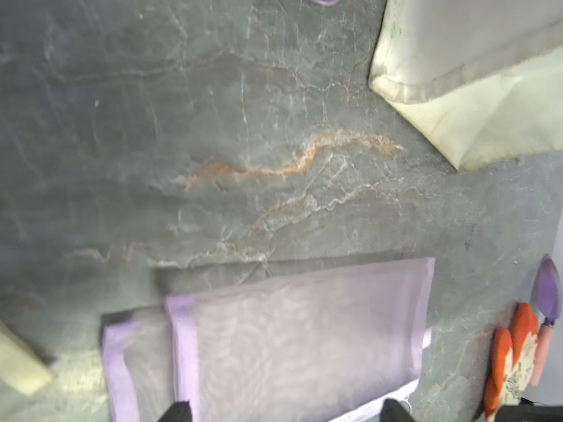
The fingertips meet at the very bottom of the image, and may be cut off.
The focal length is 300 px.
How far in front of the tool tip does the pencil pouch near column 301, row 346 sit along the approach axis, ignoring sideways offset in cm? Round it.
About 9 cm.
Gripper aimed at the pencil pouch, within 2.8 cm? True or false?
False.
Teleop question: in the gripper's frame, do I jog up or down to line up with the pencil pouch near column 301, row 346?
Down.
